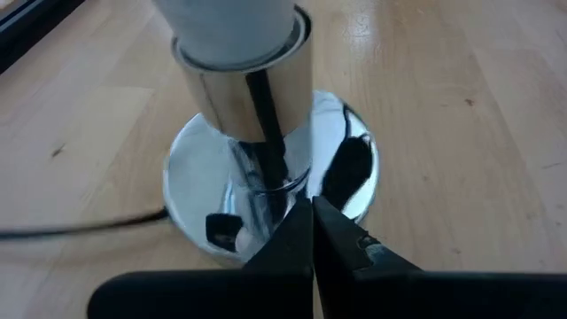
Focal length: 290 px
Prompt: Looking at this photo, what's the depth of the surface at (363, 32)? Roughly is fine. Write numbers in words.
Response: Twenty-one centimetres.

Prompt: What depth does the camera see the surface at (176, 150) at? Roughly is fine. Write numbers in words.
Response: Fourteen centimetres.

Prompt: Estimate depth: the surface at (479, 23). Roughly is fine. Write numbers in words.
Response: Twenty-one centimetres.

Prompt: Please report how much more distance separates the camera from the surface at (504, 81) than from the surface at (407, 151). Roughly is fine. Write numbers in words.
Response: Three centimetres.

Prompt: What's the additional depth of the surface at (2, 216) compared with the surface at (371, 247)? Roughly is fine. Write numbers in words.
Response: Six centimetres.

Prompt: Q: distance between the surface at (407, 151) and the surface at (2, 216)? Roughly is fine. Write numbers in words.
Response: Nineteen centimetres.

